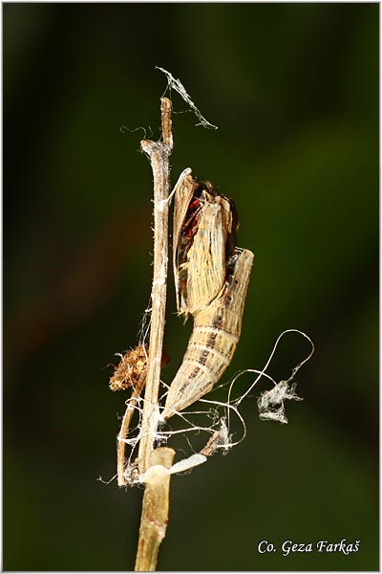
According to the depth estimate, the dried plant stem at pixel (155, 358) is 0.078 m from the camera.
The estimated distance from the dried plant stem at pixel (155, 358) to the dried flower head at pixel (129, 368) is 0.003 m.
